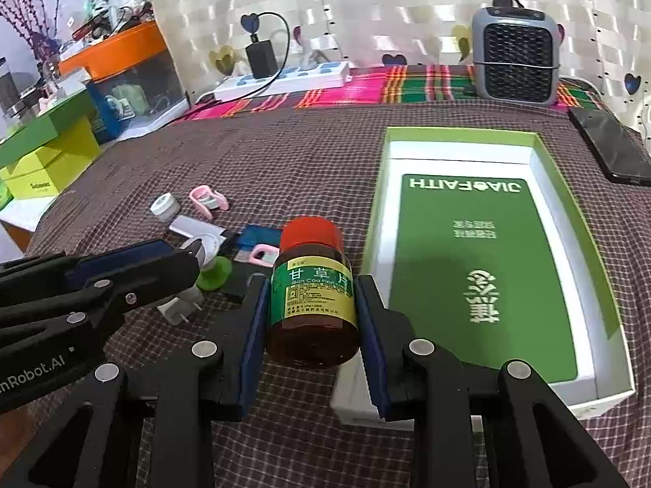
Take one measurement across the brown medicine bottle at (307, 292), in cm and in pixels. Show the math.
Physical span ≈ 2.8 cm
Edges: (269, 290), (354, 295)
Span in pixels = √((354 - 269)² + (295 - 290)²) = 85 px
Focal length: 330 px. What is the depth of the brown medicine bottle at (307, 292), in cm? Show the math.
Depth = focal length × physical span / span in pixels = 330 × 2.8 / 85 = 10.9 cm
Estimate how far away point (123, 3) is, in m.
0.560
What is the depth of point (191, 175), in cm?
38.5
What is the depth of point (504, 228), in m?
0.213
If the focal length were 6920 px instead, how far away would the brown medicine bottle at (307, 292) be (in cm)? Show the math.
Depth = focal length × physical span / span in pixels = 6920 × 2.8 / 85 = 228.0 cm
